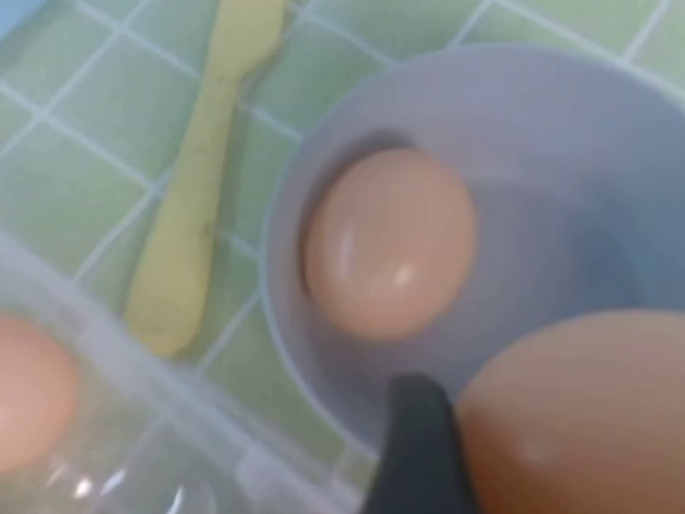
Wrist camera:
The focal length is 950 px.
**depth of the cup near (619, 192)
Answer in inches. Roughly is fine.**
11 inches

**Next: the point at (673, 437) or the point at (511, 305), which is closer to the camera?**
The point at (673, 437)

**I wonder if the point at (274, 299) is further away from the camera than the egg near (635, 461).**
Yep

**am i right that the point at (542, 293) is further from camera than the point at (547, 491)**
Yep

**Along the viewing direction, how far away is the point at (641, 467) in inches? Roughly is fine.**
4 inches

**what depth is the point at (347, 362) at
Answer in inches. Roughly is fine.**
10 inches

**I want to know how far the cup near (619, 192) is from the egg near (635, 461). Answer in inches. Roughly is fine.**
7 inches

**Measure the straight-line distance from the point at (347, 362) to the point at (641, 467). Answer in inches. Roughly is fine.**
7 inches

